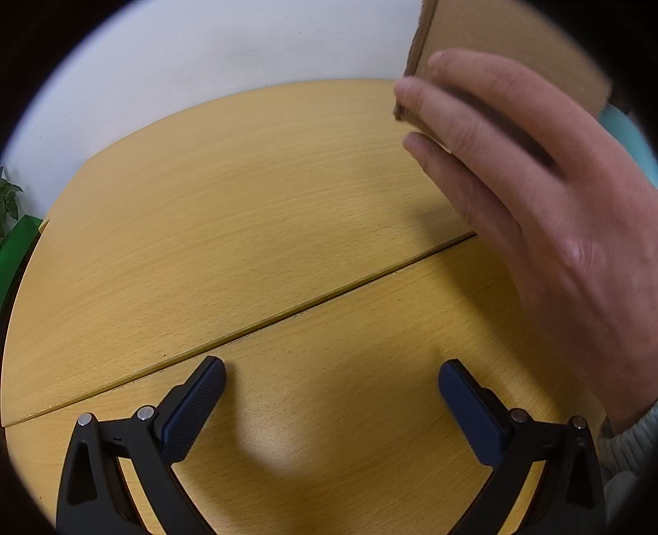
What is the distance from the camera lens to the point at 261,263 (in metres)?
0.145

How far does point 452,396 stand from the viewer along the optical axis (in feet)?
0.285

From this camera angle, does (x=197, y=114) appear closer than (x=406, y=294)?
No

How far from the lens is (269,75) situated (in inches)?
22.12

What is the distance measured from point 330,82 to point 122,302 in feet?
2.604

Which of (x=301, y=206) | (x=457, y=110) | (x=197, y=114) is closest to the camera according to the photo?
(x=457, y=110)

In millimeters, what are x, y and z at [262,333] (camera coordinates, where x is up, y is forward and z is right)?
(-24, 120, -34)

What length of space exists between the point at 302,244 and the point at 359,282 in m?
0.044

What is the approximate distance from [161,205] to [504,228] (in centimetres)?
25.5

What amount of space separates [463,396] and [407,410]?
0.028 meters

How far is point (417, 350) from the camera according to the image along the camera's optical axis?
114 millimetres

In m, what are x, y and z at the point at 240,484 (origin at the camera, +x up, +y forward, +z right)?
(-0.084, 0.077, -0.038)

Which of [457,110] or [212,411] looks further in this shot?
[212,411]

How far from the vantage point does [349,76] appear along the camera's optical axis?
666mm

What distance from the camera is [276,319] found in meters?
0.125

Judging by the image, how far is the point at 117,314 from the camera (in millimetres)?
122

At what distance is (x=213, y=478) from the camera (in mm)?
77
